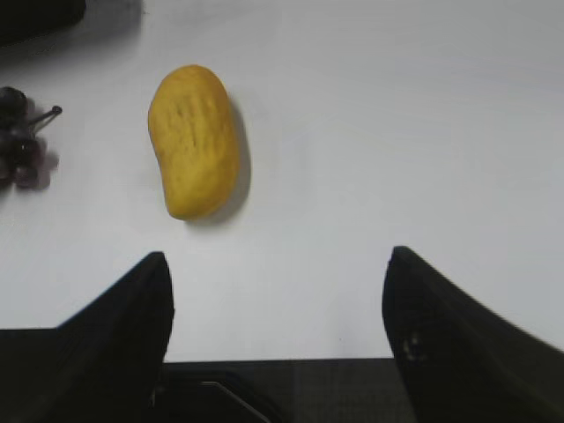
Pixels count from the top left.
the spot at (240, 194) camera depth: 338 mm
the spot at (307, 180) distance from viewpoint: 339 mm
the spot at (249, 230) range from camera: 329 mm
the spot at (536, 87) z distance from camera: 353 mm
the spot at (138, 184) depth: 343 mm
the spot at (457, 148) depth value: 341 mm
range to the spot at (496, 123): 345 mm
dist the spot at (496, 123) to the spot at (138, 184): 287 mm
